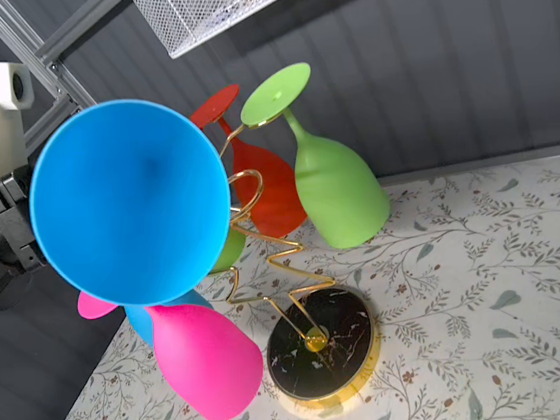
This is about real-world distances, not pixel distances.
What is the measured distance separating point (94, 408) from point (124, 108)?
723mm

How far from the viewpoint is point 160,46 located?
27.84 inches

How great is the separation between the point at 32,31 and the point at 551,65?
89.3 centimetres

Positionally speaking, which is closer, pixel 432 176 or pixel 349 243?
pixel 349 243

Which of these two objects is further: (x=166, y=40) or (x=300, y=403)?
(x=166, y=40)

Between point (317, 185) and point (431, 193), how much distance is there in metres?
0.296

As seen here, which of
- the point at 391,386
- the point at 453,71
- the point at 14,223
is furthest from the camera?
the point at 453,71

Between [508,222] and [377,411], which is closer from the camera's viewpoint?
[377,411]

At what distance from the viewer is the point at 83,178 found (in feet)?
0.575

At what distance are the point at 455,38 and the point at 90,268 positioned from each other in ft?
1.724

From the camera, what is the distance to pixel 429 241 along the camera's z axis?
22.39 inches

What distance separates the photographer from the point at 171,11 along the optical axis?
1.596 feet

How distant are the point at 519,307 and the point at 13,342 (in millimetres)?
831

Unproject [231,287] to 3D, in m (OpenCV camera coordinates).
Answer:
(-0.093, 0.134, 0.728)

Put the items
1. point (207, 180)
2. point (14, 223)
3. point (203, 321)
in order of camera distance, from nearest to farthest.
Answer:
1. point (207, 180)
2. point (14, 223)
3. point (203, 321)

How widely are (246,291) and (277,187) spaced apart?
27.7 centimetres

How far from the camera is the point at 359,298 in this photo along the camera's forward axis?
0.540m

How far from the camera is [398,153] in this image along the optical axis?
0.696 m

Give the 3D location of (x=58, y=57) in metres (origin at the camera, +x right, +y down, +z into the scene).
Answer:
(-0.473, -0.302, 0.814)

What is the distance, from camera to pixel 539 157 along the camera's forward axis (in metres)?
0.567

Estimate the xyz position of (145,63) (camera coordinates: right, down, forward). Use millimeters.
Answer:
(-259, -260, 747)

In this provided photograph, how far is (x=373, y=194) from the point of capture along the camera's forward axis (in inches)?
16.39

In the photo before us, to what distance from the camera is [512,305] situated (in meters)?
0.455
